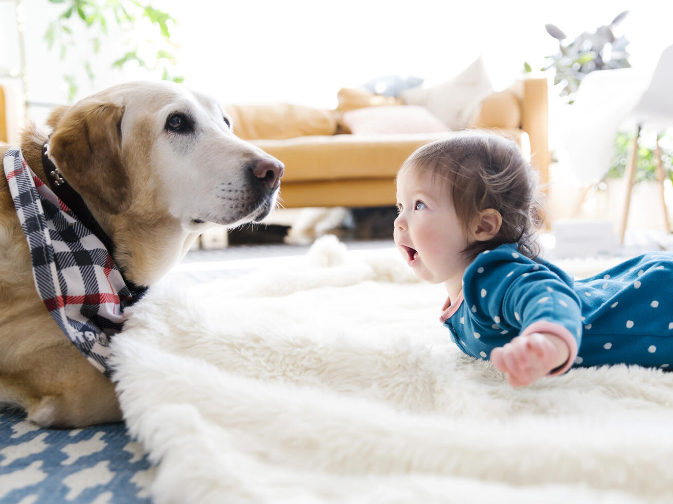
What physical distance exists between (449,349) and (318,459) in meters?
0.51

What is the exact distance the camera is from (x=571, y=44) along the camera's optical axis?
4.52 m

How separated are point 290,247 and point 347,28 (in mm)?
3008

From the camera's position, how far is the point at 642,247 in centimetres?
285

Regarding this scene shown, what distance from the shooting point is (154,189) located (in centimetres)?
102

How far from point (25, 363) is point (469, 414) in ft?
2.20

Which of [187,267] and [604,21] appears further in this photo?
[604,21]

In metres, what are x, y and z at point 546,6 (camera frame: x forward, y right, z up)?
(5.01, 1.99, 2.33)

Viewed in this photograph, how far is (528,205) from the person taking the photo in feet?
2.96

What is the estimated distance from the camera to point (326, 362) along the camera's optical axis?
0.82 m

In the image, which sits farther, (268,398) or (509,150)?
(509,150)

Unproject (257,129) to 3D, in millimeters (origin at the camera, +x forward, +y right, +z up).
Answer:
(4223, -638, 986)

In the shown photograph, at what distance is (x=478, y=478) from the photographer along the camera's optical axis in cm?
52

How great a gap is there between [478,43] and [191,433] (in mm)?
5328

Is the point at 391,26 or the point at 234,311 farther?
the point at 391,26

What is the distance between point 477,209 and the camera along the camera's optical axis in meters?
0.87

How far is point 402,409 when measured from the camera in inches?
28.1

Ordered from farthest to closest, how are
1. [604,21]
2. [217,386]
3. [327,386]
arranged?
1. [604,21]
2. [327,386]
3. [217,386]

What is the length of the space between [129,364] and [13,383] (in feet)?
0.86

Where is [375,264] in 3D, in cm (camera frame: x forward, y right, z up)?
(189, 14, -5)

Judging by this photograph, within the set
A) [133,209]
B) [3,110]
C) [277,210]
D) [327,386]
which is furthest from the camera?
[277,210]

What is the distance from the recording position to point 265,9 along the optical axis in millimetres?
5261

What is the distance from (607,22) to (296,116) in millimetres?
2903
